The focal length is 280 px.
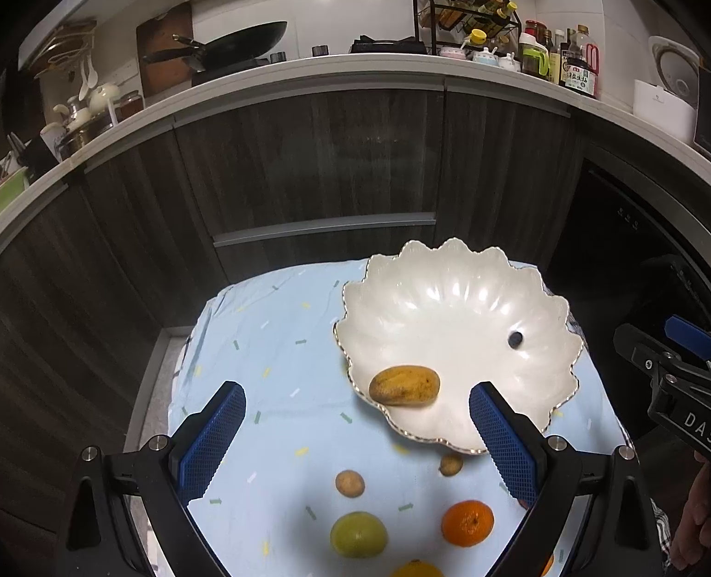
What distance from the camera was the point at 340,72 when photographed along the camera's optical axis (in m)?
0.42

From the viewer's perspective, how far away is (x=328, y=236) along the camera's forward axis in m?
0.71

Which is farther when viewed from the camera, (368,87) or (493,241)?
(493,241)

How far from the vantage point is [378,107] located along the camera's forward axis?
0.49 metres

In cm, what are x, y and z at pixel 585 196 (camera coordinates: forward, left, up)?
(52.9, -59.6, 25.2)

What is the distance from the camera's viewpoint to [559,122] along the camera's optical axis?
0.48 m

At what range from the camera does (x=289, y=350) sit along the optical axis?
34.5 cm

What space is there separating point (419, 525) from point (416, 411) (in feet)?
0.40

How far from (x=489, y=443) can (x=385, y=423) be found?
20.8 centimetres

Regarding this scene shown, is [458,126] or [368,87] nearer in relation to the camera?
[368,87]

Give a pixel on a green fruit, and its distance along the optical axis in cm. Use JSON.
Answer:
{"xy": [358, 535], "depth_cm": 15.8}

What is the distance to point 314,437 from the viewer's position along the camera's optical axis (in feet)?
0.86

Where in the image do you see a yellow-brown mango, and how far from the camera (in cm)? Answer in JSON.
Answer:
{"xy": [404, 385], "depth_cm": 25.1}

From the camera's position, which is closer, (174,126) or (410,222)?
(174,126)

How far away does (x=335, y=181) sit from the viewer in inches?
23.91

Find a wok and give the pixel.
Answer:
(231, 47)

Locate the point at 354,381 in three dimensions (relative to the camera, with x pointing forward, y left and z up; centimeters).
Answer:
(23.8, 0.1, -8.1)

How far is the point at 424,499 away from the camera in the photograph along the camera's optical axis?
208 mm

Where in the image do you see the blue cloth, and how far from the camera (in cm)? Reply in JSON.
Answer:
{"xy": [269, 341], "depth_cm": 35.5}

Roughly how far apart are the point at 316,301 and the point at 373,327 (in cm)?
10.5

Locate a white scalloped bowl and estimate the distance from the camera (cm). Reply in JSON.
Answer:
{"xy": [458, 308], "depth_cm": 37.3}

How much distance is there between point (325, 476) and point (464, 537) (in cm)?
14.5

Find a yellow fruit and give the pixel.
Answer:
(416,576)
